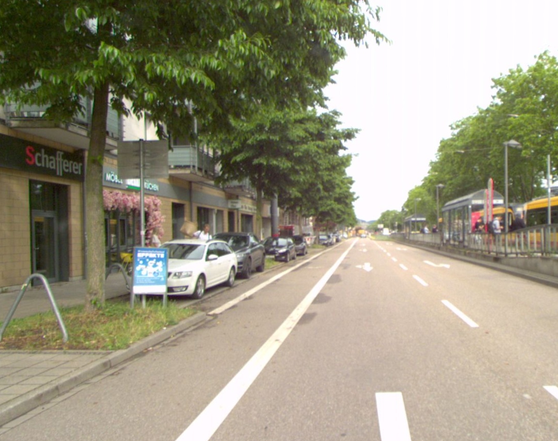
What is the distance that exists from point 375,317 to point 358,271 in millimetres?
11045

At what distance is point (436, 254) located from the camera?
1155 inches

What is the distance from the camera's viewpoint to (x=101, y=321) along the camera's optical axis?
8.39m

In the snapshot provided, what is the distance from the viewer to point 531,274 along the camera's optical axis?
13446 millimetres

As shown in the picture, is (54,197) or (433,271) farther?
(433,271)

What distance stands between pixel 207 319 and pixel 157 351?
2803 mm

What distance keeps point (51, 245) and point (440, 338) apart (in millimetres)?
12574

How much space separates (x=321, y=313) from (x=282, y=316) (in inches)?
31.6

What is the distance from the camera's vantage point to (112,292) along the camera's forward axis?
14.0 metres

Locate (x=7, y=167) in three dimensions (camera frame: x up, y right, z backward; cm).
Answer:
(128, -649, -1315)

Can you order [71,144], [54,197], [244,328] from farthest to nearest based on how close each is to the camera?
1. [54,197]
2. [71,144]
3. [244,328]

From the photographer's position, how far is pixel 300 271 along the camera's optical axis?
21.0 m

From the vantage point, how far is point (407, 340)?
276 inches

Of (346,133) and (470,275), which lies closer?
(470,275)

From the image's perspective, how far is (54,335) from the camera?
7132 millimetres

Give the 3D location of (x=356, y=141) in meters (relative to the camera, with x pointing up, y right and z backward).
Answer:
(4.08, 4.21, -24.09)

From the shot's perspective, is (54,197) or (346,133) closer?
(54,197)

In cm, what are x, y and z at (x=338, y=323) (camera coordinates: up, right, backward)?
(-195, 120, -873)

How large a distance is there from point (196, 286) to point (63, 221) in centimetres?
614

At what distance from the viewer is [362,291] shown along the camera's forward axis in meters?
13.1

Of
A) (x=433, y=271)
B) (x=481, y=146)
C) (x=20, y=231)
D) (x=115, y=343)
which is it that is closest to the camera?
(x=115, y=343)

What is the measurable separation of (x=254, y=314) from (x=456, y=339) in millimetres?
4815

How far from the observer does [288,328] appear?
8632mm
